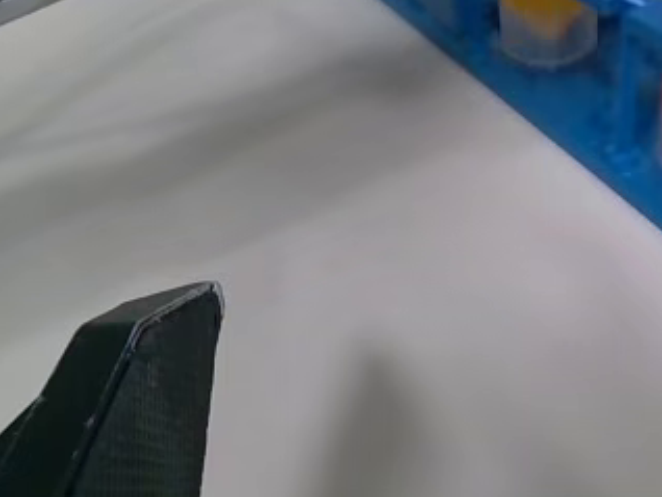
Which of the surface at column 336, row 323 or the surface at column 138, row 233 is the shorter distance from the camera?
surface at column 336, row 323

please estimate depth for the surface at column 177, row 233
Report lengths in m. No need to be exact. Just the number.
0.21

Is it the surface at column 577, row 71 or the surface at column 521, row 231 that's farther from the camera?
surface at column 577, row 71

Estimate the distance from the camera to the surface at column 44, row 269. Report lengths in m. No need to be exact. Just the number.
0.20

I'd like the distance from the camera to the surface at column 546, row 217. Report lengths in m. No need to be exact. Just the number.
0.19

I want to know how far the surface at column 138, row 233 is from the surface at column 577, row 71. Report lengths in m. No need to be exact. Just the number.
0.12

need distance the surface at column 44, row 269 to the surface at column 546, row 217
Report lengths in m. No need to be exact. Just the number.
0.12

